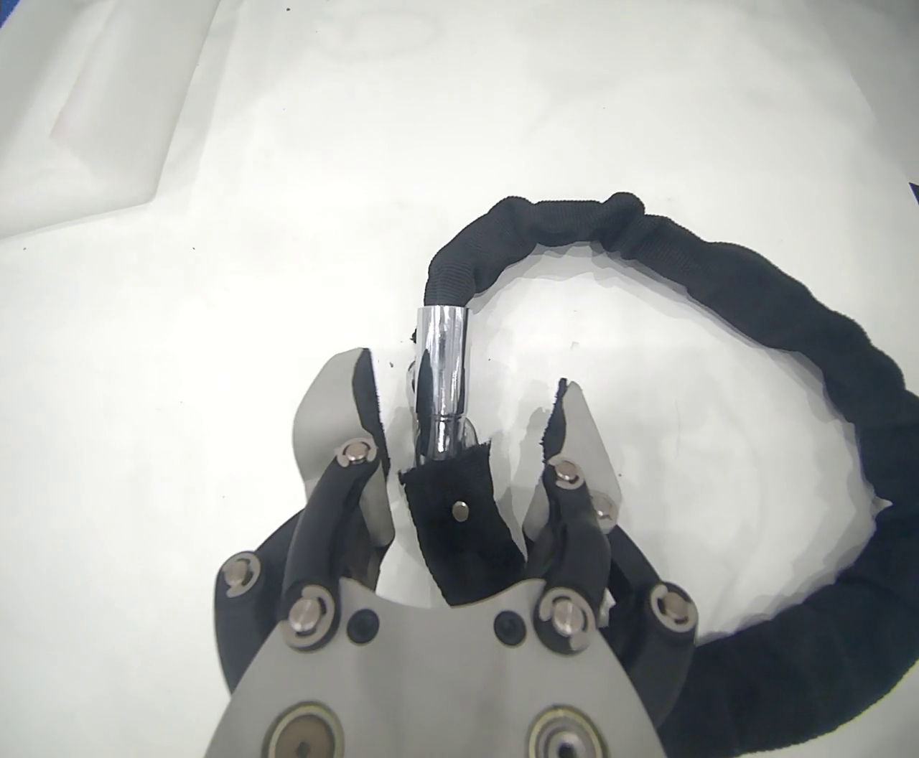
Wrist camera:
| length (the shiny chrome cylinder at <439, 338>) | 2 inches. |
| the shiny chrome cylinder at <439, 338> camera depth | 4 inches. |
